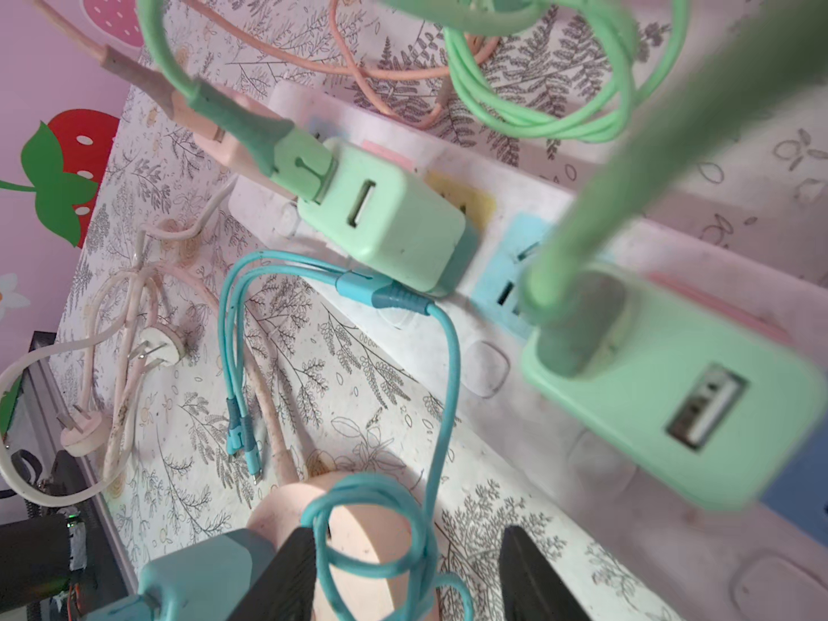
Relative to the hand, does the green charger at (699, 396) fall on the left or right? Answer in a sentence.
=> Aligning the TCP with the green charger at (699, 396) requires a shift to the right.
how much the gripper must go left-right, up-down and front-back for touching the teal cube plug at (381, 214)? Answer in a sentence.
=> Relative to the gripper's fingertips, the teal cube plug at (381, 214) is positioned 5 millimeters left, 69 millimeters up and 40 millimeters forward.
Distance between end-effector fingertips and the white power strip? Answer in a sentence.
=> From the end effector fingertips to the white power strip it is 85 millimeters.
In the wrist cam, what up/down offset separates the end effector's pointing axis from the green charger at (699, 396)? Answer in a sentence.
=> According to the wrist camera, the green charger at (699, 396) sits relative to the claw's center line at 53 millimeters up.
